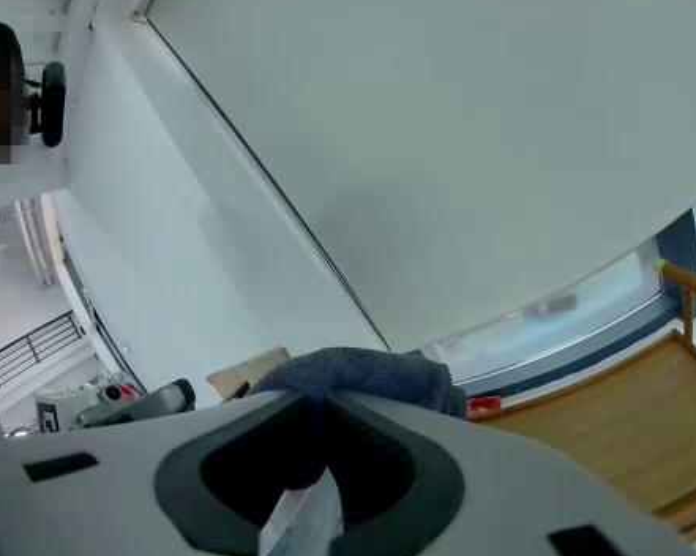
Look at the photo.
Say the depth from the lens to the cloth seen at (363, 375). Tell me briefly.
Its depth is about 10.5 cm.
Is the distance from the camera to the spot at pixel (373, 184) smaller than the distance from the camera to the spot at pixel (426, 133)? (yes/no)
no
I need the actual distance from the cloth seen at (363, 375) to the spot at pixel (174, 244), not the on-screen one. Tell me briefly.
73.9 cm
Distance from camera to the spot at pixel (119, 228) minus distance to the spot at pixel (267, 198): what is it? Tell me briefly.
About 13.3 cm.
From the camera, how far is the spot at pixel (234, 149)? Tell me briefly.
61.6 cm or so.
